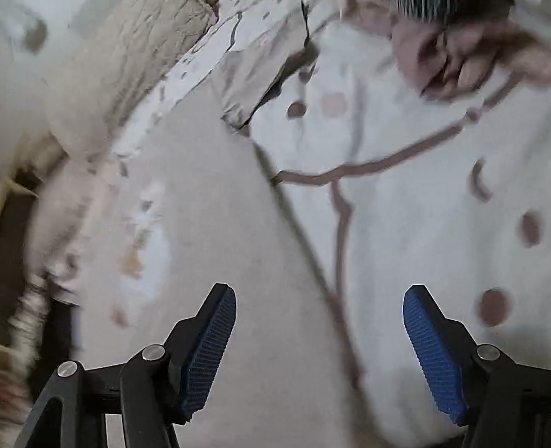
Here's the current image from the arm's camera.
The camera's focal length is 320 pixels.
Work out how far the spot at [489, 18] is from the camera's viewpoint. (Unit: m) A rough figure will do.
0.16

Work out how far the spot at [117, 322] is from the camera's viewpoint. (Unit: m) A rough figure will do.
0.44

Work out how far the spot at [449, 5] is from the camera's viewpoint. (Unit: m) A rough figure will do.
0.16

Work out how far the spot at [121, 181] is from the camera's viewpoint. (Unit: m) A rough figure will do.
0.66

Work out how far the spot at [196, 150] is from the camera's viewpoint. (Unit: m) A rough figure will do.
0.44

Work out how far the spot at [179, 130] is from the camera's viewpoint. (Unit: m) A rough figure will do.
0.52

